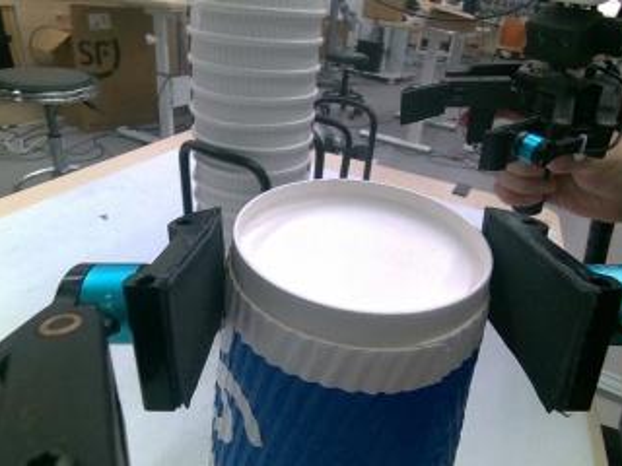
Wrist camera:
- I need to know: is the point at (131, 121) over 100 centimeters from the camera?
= yes
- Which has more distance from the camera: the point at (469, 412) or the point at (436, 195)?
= point at (436, 195)
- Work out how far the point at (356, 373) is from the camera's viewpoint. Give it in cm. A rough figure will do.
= 7
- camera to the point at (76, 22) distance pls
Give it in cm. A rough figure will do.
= 217
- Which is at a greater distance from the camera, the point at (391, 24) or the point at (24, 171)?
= point at (391, 24)
